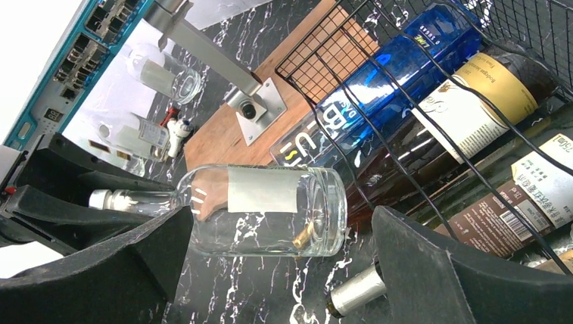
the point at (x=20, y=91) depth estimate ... 31.8 in
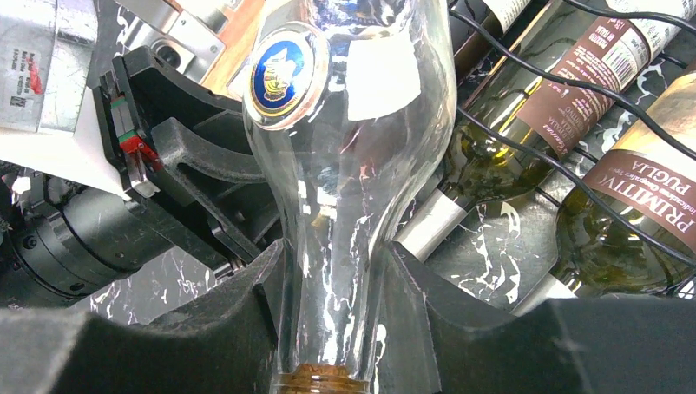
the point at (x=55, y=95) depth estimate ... 4.3 in
